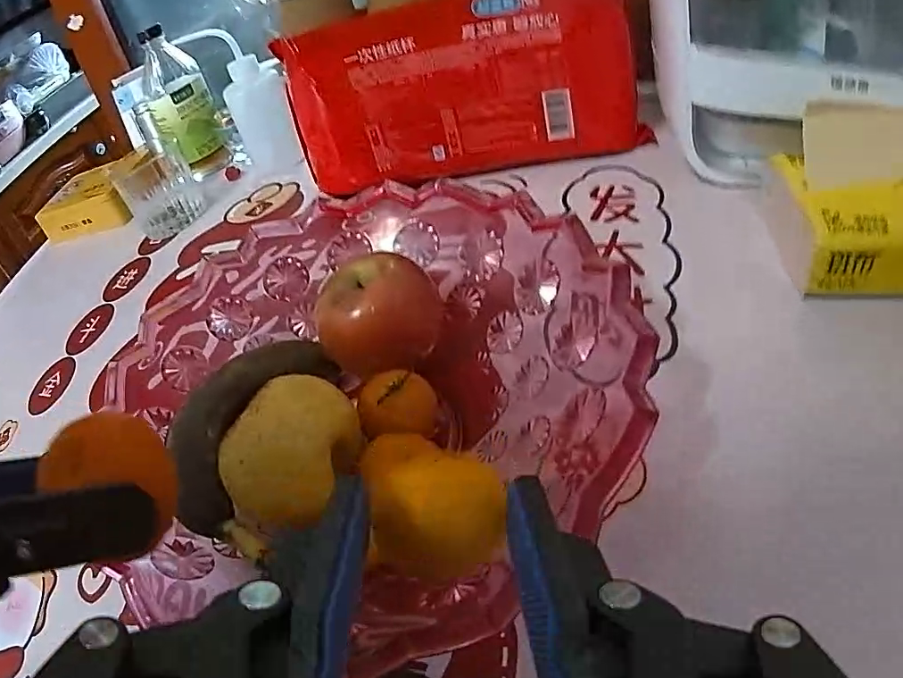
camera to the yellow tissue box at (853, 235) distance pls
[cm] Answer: 23.9 centimeters
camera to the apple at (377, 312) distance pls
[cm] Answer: 26.4 centimeters
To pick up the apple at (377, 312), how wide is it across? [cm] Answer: 6.5 centimeters
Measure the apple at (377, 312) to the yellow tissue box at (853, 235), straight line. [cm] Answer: 27.1 centimeters
